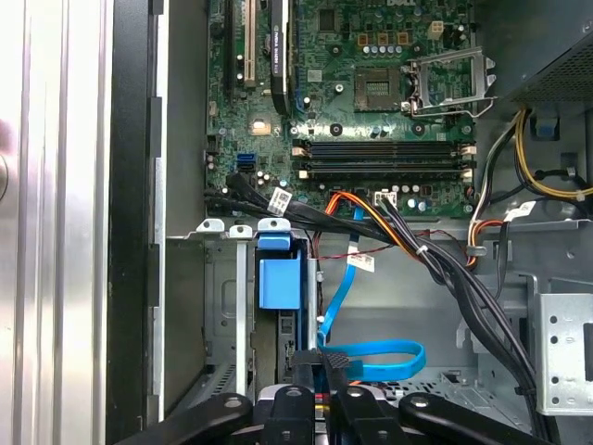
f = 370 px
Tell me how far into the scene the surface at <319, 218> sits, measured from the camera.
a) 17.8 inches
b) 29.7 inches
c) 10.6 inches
c
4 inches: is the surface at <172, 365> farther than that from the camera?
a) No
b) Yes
b
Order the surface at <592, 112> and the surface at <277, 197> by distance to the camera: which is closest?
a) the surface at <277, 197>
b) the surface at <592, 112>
a
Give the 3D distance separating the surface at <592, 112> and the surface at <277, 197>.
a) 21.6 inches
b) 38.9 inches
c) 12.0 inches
c
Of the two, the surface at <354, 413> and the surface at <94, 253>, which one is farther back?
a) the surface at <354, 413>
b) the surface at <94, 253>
b
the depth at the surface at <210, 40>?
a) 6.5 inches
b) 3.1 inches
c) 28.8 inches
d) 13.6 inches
d
